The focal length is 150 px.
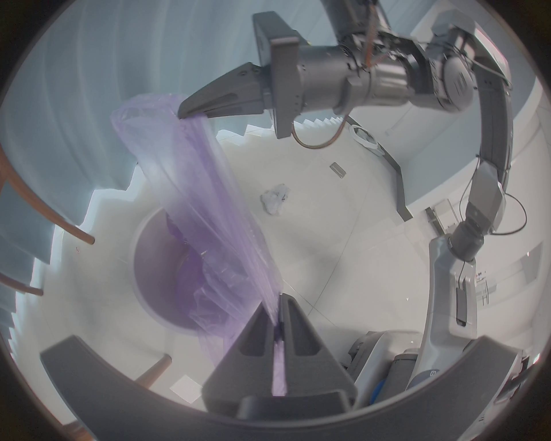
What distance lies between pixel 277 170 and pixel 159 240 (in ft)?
1.918

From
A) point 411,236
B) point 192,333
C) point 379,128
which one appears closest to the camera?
point 192,333

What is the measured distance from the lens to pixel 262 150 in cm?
71.6

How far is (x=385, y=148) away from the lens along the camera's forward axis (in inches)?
63.33

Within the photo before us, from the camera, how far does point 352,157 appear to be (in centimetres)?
114.9

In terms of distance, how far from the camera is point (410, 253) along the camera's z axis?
2.964 feet

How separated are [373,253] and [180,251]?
0.869 metres

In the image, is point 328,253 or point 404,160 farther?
point 404,160

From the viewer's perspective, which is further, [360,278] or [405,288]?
[405,288]

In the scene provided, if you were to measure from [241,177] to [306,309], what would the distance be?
55.6cm

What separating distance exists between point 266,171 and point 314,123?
926mm

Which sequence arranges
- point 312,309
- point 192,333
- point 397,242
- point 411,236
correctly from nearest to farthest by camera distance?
point 192,333 → point 312,309 → point 397,242 → point 411,236

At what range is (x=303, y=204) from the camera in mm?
657

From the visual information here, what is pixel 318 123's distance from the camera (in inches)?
47.82

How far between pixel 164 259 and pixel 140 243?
0.319 feet

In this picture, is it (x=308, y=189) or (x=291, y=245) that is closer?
(x=291, y=245)

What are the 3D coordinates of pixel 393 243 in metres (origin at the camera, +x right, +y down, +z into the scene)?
(0.798, 0.154, 0.838)

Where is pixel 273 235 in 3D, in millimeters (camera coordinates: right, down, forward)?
(-5, 54, 531)

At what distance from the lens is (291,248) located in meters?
0.535

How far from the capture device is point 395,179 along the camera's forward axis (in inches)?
58.08

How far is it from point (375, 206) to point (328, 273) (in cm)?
70.3

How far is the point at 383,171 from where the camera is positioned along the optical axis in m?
1.371

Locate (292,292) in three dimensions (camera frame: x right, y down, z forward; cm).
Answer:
(5.7, 23.9, 46.2)
